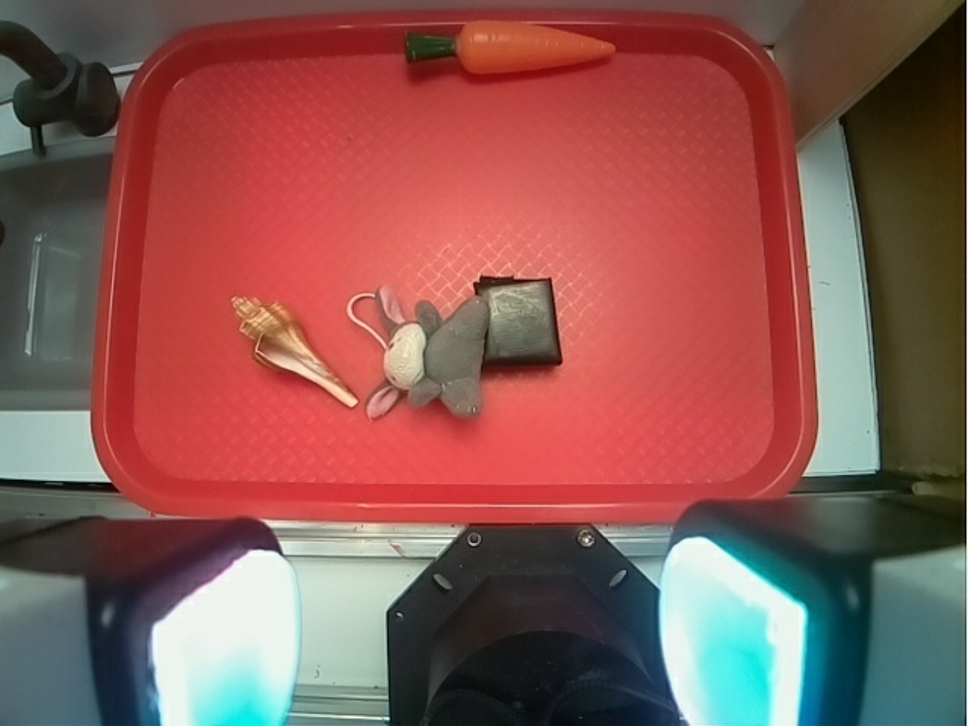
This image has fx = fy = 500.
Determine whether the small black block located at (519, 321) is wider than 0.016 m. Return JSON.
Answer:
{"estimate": true}
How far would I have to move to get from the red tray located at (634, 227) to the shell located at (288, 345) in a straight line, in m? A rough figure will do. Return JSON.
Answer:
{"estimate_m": 0.22}
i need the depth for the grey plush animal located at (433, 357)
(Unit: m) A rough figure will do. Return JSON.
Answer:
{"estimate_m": 0.25}
